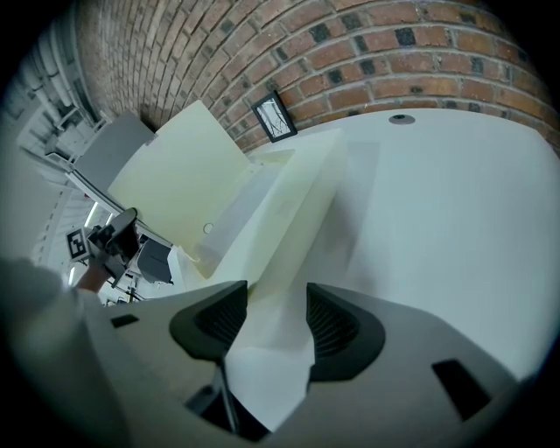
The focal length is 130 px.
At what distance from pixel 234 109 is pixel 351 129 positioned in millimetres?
424

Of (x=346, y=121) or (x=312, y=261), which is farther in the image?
(x=346, y=121)

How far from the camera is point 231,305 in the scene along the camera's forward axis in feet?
0.241

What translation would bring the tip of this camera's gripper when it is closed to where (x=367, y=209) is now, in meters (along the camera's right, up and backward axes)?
(0.118, 0.066, -0.040)

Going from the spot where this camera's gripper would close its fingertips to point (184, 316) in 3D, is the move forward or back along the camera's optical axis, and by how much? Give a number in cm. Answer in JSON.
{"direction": "back", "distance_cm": 6.5}

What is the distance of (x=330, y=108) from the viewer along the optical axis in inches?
11.79

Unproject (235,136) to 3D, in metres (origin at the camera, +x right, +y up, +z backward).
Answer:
(-0.196, 0.379, -0.533)

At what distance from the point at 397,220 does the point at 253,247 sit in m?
0.159

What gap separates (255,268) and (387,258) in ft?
0.425

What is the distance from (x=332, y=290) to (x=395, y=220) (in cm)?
11.5

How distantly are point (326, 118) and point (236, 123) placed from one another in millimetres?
358

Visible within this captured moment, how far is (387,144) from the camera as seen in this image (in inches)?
6.89

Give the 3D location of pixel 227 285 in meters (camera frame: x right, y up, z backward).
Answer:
(-0.036, -0.046, -0.083)

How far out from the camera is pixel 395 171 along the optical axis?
147 mm

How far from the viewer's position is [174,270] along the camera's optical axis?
1.219 feet

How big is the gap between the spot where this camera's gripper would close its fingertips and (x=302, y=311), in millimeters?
61

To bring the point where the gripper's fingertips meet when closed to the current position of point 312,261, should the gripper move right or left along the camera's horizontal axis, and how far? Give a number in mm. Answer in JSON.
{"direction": "right", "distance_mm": 48}

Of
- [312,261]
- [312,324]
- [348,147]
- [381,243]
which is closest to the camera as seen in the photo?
[312,324]

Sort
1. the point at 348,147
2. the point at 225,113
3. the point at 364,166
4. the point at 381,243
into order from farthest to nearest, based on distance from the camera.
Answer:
1. the point at 225,113
2. the point at 348,147
3. the point at 364,166
4. the point at 381,243

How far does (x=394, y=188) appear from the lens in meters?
0.138

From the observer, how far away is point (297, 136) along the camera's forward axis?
383 mm

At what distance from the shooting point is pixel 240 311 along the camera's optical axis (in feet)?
0.274

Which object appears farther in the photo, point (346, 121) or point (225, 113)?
point (225, 113)

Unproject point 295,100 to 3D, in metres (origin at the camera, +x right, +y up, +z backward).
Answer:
(0.050, 0.359, -0.316)

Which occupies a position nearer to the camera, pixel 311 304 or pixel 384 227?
pixel 311 304

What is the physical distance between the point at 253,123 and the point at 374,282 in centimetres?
58.2

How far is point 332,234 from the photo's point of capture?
158 millimetres
